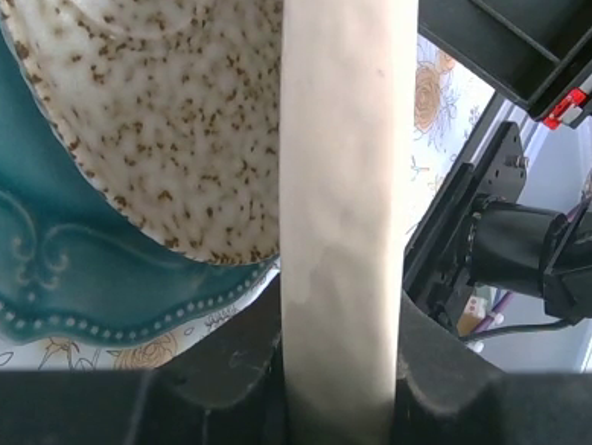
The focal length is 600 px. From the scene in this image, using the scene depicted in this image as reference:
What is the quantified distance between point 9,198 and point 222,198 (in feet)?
0.22

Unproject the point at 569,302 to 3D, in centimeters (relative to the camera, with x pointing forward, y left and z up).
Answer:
(36.4, -17.2, -5.0)

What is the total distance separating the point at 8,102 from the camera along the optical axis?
0.520 feet

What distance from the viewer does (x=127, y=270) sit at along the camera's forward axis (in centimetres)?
19.0

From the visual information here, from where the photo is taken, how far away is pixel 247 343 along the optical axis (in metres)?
0.09

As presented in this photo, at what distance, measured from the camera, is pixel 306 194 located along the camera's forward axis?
0.239 ft

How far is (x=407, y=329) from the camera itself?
94 millimetres

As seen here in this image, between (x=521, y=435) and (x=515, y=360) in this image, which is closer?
(x=521, y=435)

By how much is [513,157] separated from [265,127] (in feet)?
1.01

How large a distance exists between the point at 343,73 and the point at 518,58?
0.658 ft

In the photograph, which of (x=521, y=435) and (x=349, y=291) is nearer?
(x=521, y=435)

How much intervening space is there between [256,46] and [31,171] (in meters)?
0.09

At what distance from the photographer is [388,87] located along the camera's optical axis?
68mm

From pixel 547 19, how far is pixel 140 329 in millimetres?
192

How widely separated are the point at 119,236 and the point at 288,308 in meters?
0.12

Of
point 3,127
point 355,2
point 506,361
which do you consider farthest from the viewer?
point 506,361

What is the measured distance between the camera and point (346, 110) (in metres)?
0.07

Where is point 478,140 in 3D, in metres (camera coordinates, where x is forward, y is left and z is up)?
(0.426, -0.134, 0.060)

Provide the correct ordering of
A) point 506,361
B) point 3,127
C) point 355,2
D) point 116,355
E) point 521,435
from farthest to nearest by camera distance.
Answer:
point 506,361, point 116,355, point 3,127, point 355,2, point 521,435

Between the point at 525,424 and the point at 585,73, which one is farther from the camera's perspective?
the point at 585,73

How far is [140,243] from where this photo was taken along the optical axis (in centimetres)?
19.4

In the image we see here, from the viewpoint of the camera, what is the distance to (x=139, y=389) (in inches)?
1.38

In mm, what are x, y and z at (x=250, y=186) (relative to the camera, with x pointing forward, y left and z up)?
(214, 16, 13)
